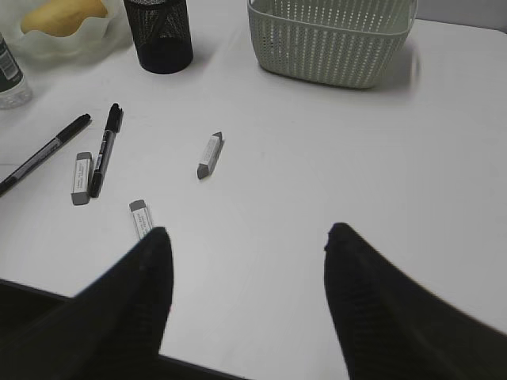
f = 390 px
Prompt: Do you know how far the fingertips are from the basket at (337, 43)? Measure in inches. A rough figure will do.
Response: Roughly 15 inches

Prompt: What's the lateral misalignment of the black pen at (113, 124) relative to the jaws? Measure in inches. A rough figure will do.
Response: 6 inches to the left

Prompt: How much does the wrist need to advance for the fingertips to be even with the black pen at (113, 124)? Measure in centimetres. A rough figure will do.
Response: Roughly 34 centimetres

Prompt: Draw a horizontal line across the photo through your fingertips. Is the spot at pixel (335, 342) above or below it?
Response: Below

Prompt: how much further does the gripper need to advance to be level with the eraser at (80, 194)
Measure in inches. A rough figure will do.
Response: Roughly 10 inches

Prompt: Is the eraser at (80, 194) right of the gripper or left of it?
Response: Left

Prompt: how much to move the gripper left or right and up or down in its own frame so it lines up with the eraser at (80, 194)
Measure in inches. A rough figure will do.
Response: 6 inches to the left, 4 inches down

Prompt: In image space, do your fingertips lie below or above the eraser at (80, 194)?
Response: Below

